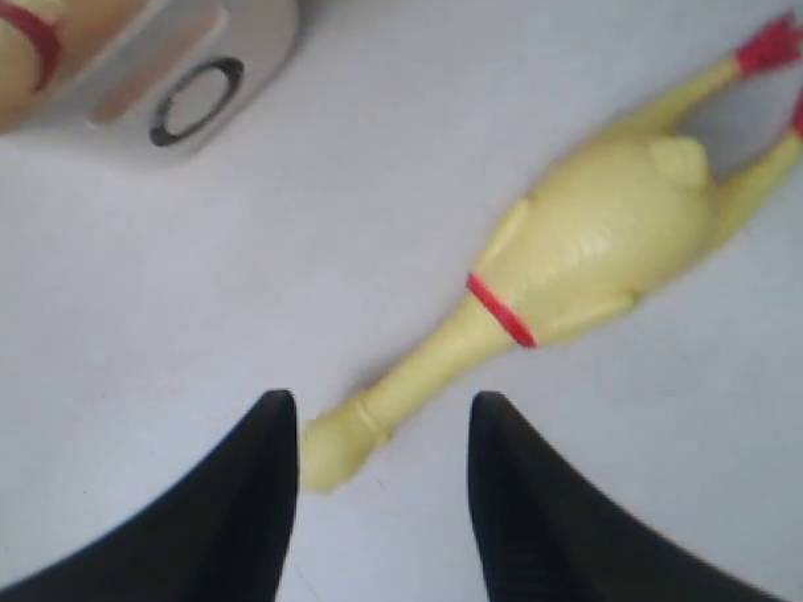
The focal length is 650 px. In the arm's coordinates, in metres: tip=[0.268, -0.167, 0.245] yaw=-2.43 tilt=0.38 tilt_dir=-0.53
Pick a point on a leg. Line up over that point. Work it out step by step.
Leg: at (774, 48)
Spot straight below the gripper: (436, 318)
Offset right in the picture: about 0.176 m
Offset up in the picture: about 0.146 m
Picture right, in the arm's axes = (cos(yaw), sin(yaw)) = (cos(-2.43), sin(-2.43)) = (-0.757, -0.653)
Picture up, in the arm's axes = (-sin(yaw), cos(yaw)) = (0.653, -0.757)
Move = offset right * picture right + offset up * picture up = 0.176 * (-0.757, -0.653) + 0.146 * (0.653, -0.757) = (-0.038, -0.225) m
Target = tip + move = (0.268, -0.167) + (-0.038, -0.225) = (0.230, -0.392) m
Length of the move = sqrt((-0.038)^2 + (-0.225)^2) = 0.228 m
Lined up already (within 0.02 m)? 0.228 >= 0.02, so no
